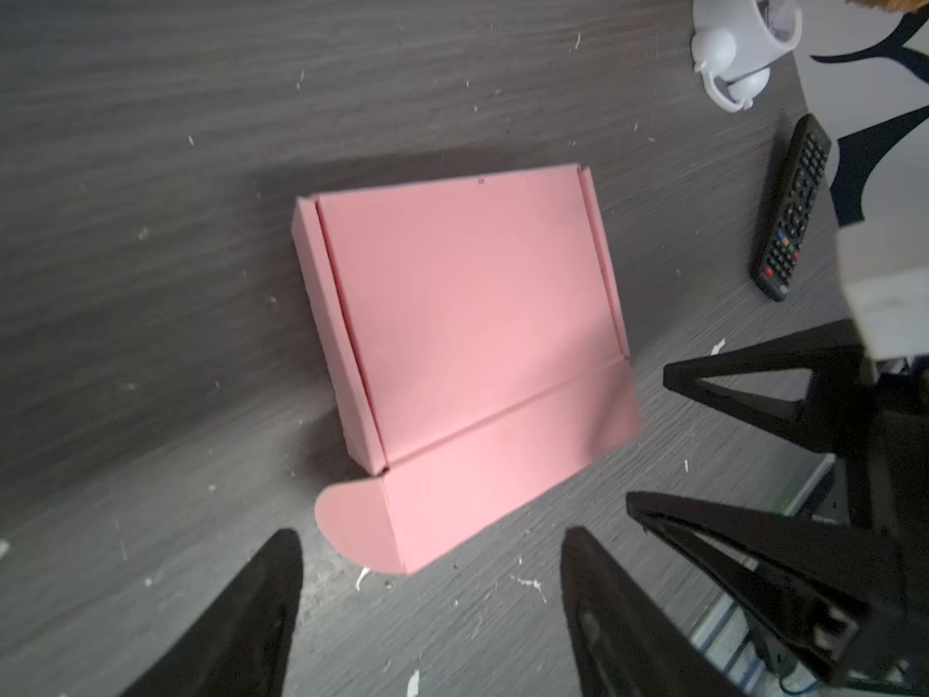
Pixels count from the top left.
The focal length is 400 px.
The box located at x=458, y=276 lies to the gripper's right.
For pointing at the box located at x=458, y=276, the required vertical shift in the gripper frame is up.
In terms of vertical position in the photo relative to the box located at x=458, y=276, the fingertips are further down.
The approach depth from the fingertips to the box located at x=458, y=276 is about 10 centimetres.
